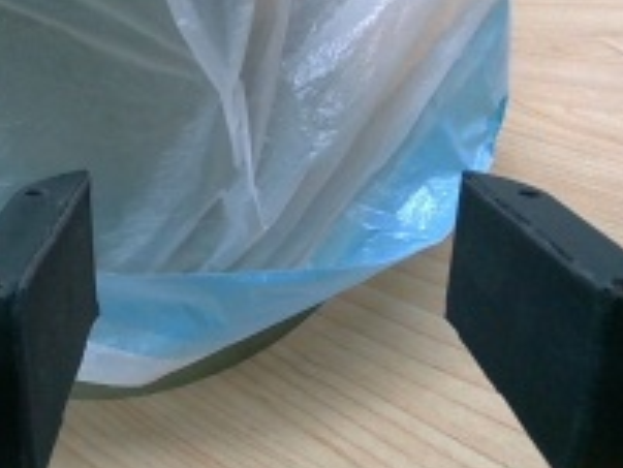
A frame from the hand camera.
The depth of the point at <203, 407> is 19.9 cm.
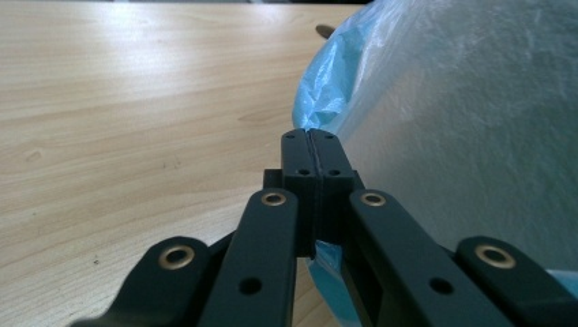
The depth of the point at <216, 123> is 26.9 cm.
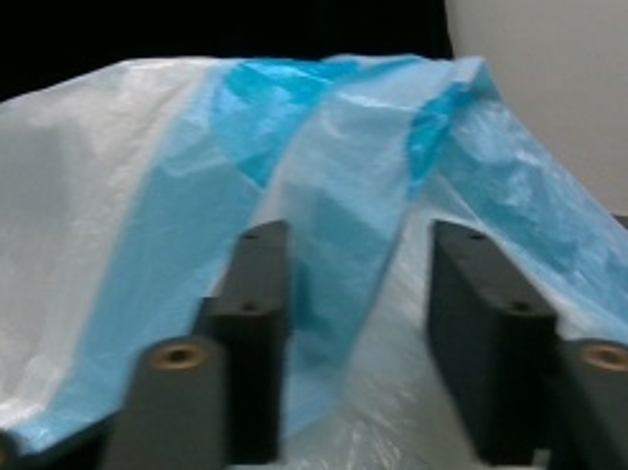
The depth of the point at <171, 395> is 6.1 cm.
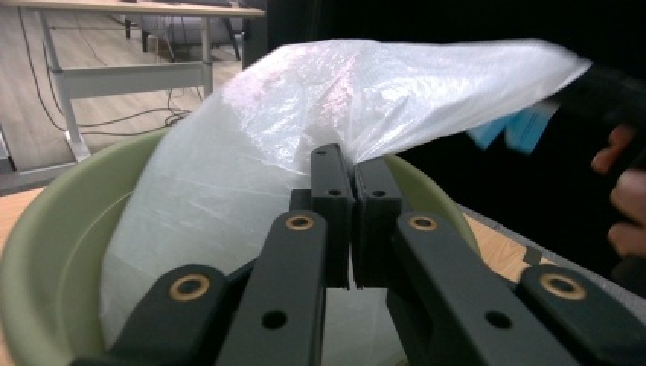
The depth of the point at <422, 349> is 6.4 cm.
